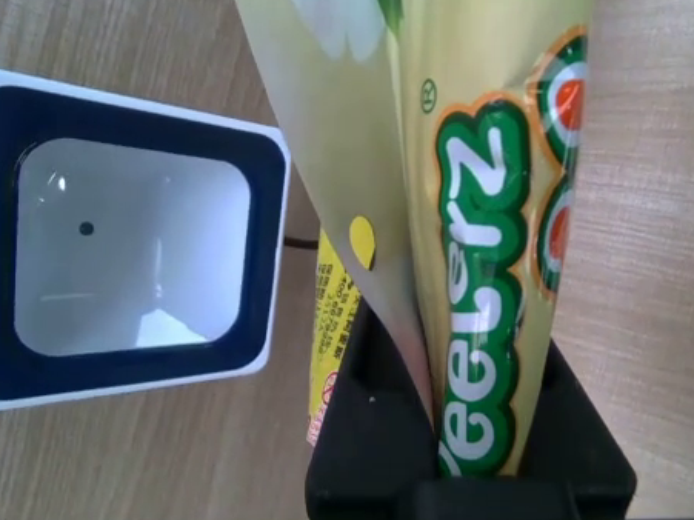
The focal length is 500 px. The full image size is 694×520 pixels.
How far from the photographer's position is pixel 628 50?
0.36 m

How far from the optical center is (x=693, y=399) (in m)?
0.30

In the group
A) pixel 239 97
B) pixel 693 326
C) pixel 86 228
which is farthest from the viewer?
pixel 693 326

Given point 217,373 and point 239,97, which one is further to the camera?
point 239,97

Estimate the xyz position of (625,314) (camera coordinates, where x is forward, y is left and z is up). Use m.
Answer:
(0.342, -0.199, -0.039)

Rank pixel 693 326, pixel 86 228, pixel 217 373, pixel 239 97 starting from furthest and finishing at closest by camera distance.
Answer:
pixel 693 326
pixel 239 97
pixel 217 373
pixel 86 228

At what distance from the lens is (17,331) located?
0.14 meters

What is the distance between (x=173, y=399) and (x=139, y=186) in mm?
134

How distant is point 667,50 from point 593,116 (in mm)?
65

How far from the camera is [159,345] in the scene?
17.2 centimetres

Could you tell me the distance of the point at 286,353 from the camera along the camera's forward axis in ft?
0.98

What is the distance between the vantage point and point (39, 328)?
0.15 metres

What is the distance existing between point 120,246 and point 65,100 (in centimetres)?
4.3

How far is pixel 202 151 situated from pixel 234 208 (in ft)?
0.07

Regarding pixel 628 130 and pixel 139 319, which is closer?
pixel 139 319

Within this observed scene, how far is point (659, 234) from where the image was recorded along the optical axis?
1.092ft

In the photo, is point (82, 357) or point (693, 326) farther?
point (693, 326)

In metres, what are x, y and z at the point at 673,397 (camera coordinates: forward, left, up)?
(0.313, -0.217, -0.092)

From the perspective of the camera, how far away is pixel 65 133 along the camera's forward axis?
0.14 m

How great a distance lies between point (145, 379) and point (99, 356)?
0.67 inches

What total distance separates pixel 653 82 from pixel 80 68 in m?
0.36

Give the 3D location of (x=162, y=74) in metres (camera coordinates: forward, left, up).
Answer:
(0.218, 0.077, 0.078)

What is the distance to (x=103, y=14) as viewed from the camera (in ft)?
0.65
